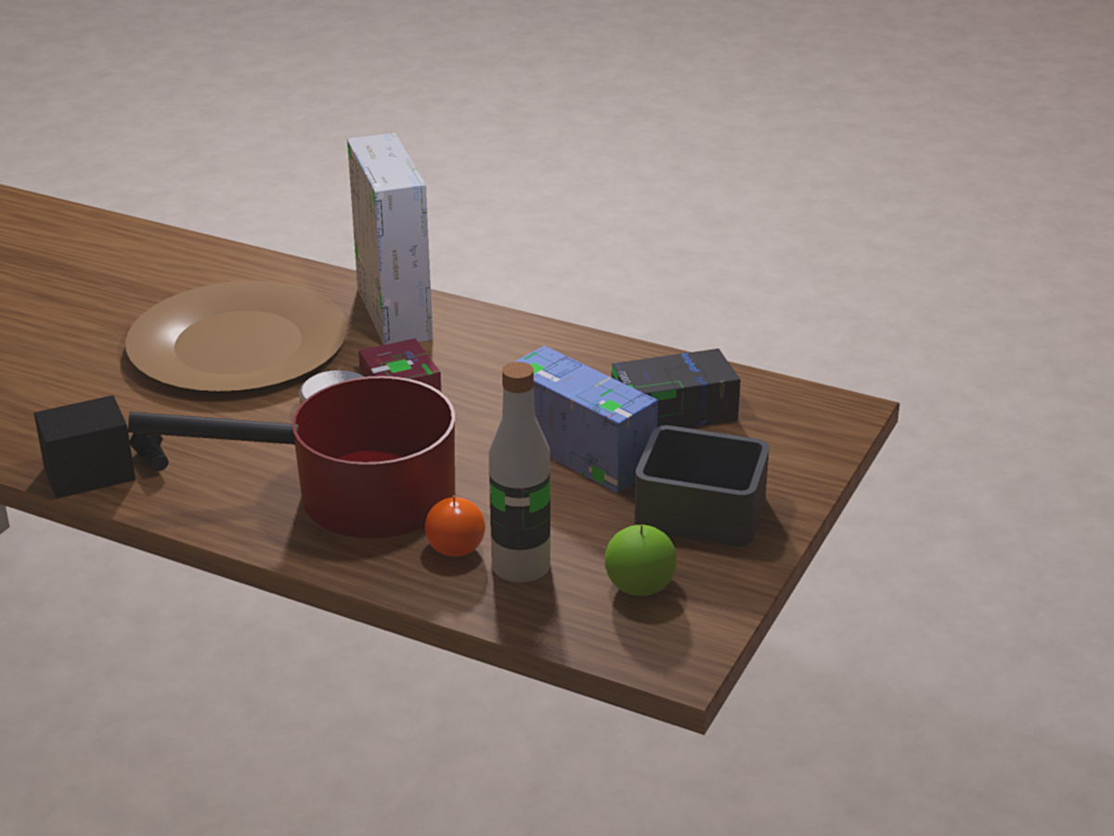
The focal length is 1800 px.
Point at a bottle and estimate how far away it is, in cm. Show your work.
Pixel: (519, 483)
Endpoints: (489, 472), (550, 471)
Size in pixels = √((550 − 489)² + (472 − 471)²) = 61 px
Physical size ≈ 5.9 cm
Distance from the camera = focal length × physical size / size in pixels = 1800 × 5.9 / 61 = 174.1 cm
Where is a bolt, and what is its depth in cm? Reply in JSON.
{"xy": [150, 450], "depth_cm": 196.9}
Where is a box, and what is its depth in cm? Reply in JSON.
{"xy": [685, 386], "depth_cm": 201.7}
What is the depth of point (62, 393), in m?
2.11
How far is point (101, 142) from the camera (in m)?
4.32
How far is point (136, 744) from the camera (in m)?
2.57
